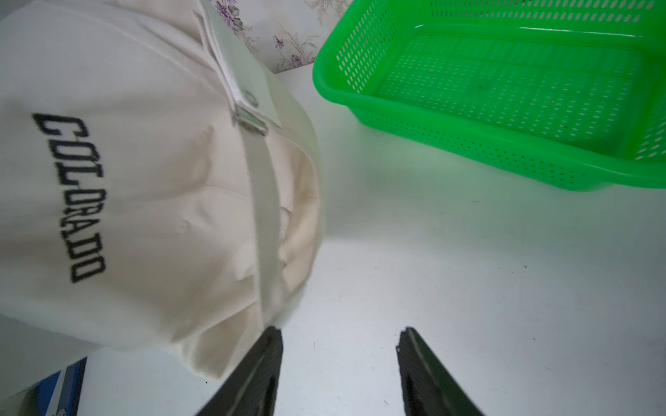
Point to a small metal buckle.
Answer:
(248, 120)

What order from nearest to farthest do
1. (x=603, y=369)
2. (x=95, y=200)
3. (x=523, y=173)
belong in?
(x=95, y=200) → (x=603, y=369) → (x=523, y=173)

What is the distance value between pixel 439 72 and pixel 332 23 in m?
0.23

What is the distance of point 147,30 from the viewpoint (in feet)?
0.41

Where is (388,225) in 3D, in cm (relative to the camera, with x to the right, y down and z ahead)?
(6.9, 2.2, 30.0)

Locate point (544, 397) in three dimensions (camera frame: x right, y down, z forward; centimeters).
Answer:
(17.8, 15.2, 19.8)

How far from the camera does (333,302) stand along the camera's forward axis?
0.956ft

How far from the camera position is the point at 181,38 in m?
0.13

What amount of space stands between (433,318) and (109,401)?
19.89 inches

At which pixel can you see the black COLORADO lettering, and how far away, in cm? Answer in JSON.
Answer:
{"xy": [72, 195], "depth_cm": 12.6}

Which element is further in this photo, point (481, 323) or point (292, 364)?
point (292, 364)

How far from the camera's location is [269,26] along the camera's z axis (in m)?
0.46

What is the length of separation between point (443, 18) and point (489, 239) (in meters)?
0.33

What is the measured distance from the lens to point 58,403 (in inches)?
14.87

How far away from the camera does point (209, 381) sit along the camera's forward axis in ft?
1.03

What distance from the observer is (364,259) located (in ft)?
0.97

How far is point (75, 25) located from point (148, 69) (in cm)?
3.0

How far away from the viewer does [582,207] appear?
0.767 feet

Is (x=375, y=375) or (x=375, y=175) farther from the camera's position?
(x=375, y=175)
